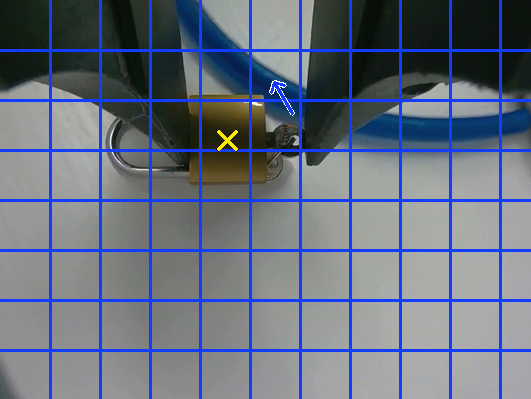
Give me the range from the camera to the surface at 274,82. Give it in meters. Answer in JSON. {"value_m": 0.161}
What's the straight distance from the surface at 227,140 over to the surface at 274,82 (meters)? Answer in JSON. {"value_m": 0.040}
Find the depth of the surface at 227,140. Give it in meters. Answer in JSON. {"value_m": 0.142}
